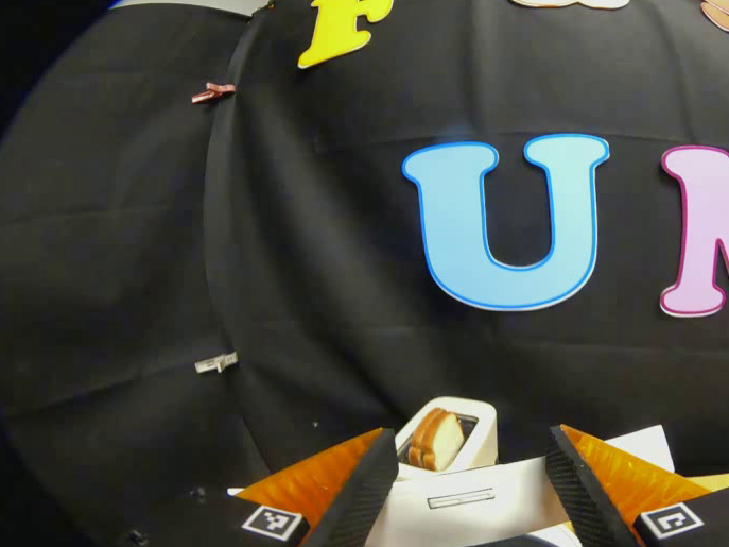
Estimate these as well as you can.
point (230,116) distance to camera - 725 mm
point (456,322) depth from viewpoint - 531 mm
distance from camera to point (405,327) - 587 mm
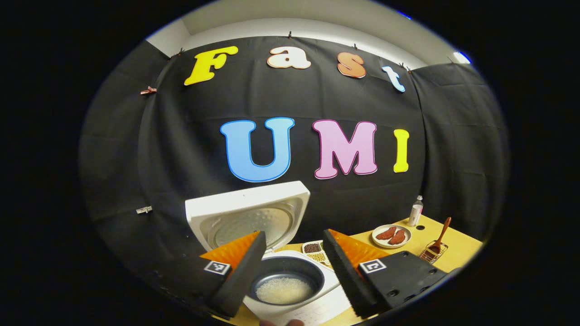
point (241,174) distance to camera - 590 mm
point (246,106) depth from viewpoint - 565 mm
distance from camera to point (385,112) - 604 mm
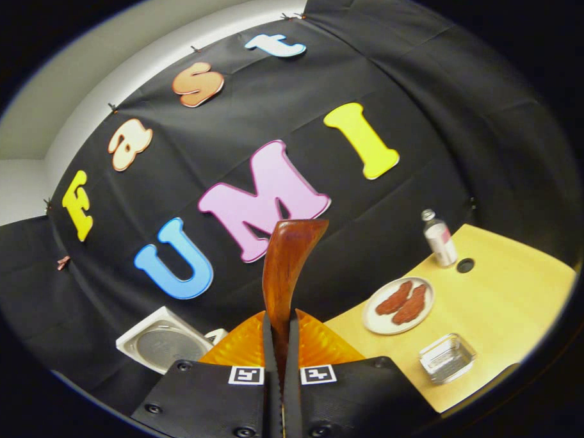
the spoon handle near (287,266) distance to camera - 110 mm
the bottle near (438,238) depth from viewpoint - 415 mm
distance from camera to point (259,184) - 649 mm
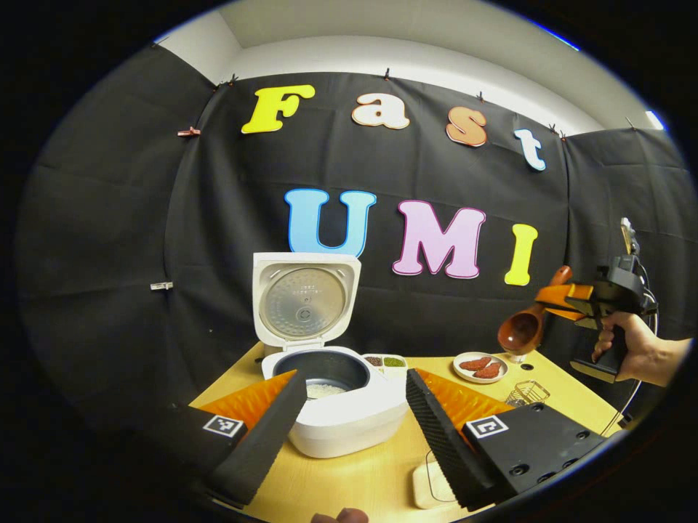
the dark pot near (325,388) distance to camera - 507 mm
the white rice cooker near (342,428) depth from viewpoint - 259 mm
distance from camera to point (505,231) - 753 mm
